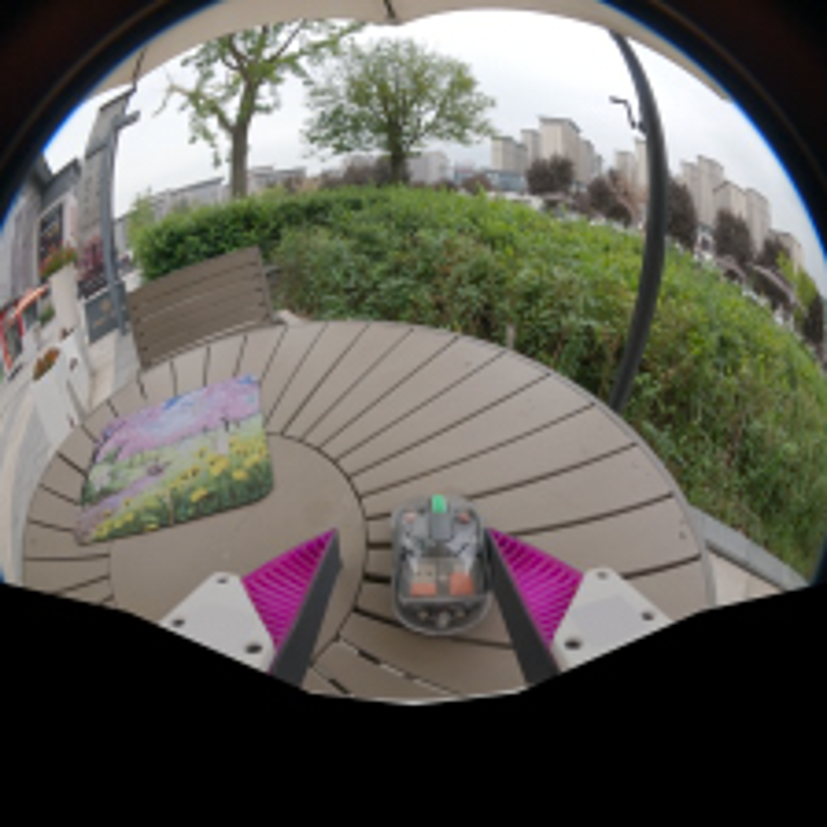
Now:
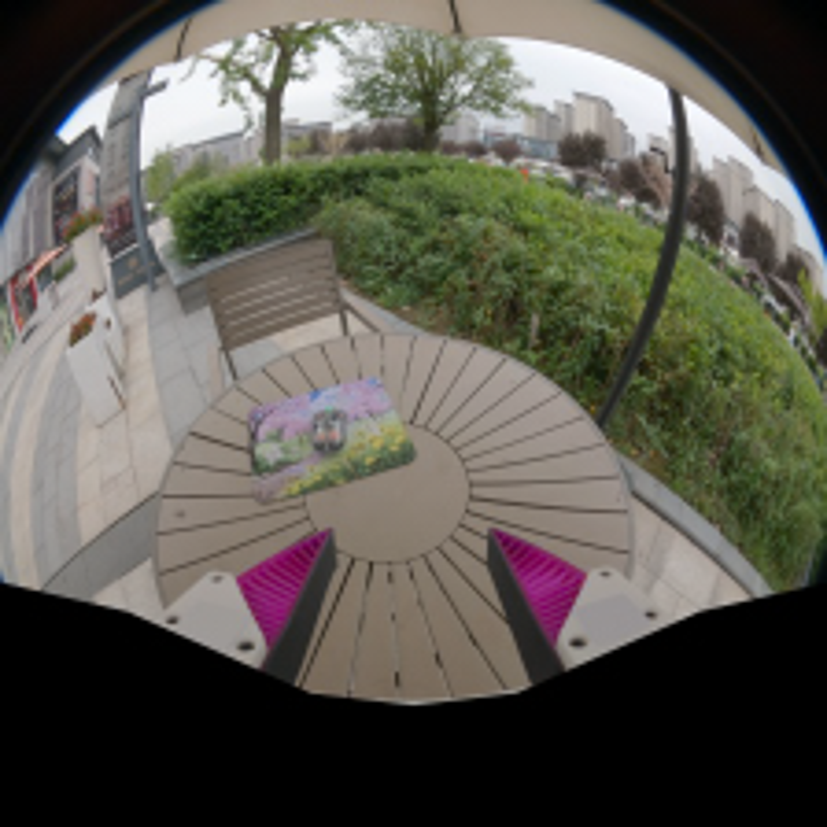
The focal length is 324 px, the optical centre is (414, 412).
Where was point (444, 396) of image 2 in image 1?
[347, 392]
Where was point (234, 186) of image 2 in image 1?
[196, 222]
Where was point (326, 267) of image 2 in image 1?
[254, 277]
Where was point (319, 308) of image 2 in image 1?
[243, 325]
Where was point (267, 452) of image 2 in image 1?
[98, 476]
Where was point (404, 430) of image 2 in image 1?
[265, 445]
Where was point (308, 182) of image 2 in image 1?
[269, 216]
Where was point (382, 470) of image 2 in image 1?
[210, 513]
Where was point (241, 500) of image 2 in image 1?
[67, 535]
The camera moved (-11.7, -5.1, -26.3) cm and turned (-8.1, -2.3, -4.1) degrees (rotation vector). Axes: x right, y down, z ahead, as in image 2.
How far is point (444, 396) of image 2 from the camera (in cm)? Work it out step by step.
In image 1: (347, 392)
Lens distortion: small
Without the rotation = (347, 392) rotated by (8.1, 2.3, 4.1) degrees = (363, 341)
Shift in x = 363 - 444 = -81 px
Pixels from centre = 363 - 414 = -51 px
Depth = (focal length * move right - pixels from centre * move ahead) / shift = (324 * (-11.7) - (-51) * (-26.3)) / (-81) = (-3790.8 - 1341.3) / (-81) = -5132.1 / (-81) = 63.4 cm
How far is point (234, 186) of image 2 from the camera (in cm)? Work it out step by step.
In image 1: (196, 222)
Lens distortion: too large to triangulate
Depth by eye ~ 226.4 cm
